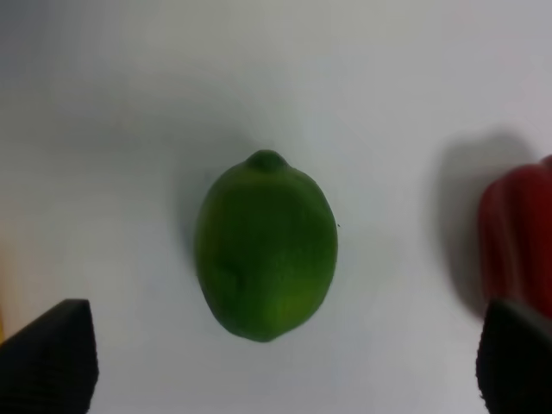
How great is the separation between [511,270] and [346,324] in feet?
0.29

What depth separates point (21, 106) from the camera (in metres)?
0.27

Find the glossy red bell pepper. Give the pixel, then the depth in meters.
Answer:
(517, 245), 0.210 meters

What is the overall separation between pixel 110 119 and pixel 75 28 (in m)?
0.05

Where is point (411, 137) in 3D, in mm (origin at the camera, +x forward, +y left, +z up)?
(262, -69, 36)

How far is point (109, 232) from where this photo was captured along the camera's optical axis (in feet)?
0.89

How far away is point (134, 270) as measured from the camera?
271mm

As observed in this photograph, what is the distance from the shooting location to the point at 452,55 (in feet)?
0.85

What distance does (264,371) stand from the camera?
27.1 cm

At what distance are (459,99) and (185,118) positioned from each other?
0.14 m

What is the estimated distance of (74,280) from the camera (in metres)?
0.27

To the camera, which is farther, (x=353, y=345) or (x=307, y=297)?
(x=353, y=345)

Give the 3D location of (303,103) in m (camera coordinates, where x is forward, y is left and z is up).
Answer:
(0.263, -0.015, 0.054)

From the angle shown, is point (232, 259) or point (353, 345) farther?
point (353, 345)

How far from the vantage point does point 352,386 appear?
269 millimetres

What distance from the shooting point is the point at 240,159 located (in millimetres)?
266

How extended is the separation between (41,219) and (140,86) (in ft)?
0.28
